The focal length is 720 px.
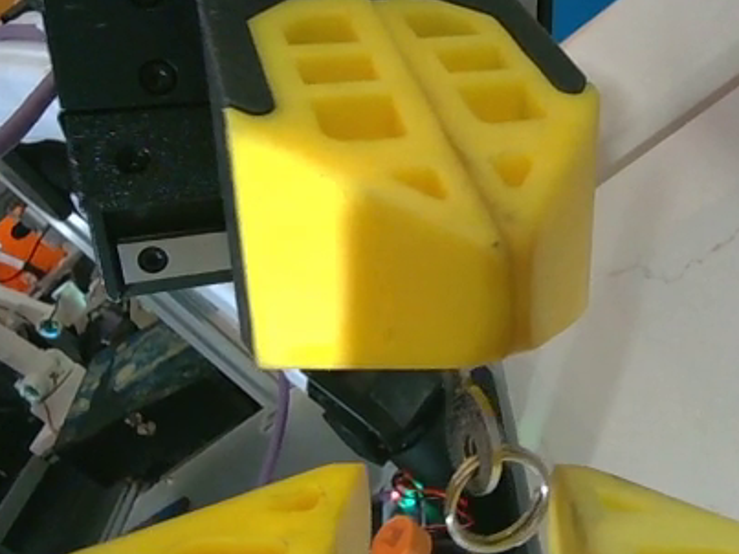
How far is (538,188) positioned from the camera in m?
0.078

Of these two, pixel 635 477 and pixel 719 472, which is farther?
pixel 635 477

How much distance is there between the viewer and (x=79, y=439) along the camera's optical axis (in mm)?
908

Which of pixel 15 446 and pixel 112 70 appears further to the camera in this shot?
pixel 15 446

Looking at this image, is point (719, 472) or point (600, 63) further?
point (600, 63)

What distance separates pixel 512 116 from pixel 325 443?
2.060ft

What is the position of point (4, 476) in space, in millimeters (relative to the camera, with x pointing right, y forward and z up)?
(-1690, 3587, -922)

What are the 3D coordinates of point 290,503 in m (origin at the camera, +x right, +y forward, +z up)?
(-0.008, 0.082, -0.025)

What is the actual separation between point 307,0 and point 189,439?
850 mm

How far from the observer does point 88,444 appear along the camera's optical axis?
910 mm

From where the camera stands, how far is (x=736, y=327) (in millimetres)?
441

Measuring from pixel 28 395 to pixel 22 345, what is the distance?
9.0cm

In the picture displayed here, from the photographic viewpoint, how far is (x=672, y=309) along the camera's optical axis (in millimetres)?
497

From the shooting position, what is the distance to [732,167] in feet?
1.844

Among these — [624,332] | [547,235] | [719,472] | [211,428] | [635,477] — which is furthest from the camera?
[211,428]

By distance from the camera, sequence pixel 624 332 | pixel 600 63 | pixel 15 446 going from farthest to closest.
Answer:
pixel 15 446 > pixel 600 63 > pixel 624 332

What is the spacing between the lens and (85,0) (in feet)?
0.407

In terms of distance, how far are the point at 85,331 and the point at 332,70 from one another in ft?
4.111

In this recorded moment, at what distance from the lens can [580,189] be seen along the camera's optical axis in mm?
89

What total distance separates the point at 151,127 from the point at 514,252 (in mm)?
88

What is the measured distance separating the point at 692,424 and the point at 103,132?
1.262ft

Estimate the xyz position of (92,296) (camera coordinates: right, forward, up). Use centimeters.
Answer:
(-46.7, 127.8, -3.1)

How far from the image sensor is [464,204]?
0.245ft
